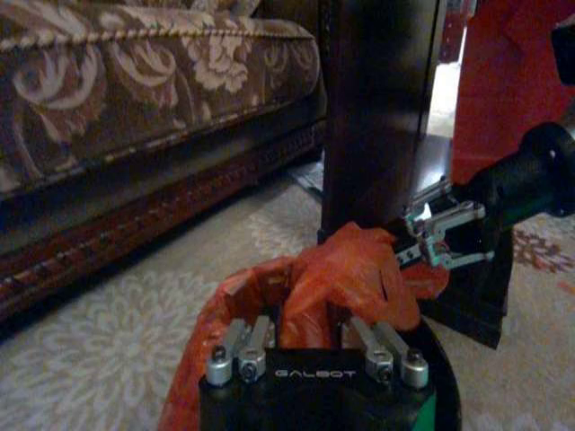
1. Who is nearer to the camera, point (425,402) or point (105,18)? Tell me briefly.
It's point (425,402).
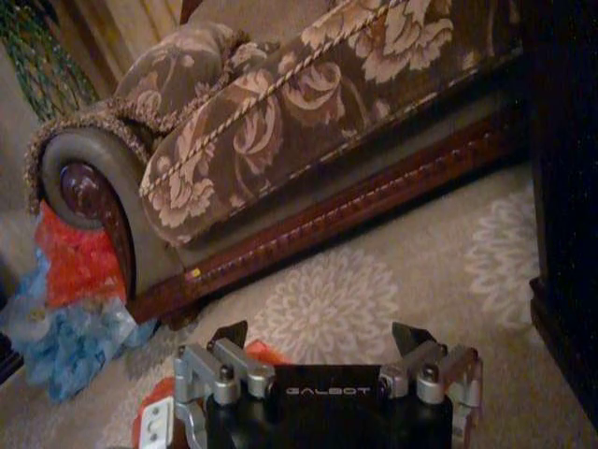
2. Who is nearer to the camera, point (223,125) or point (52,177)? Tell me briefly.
It's point (223,125).
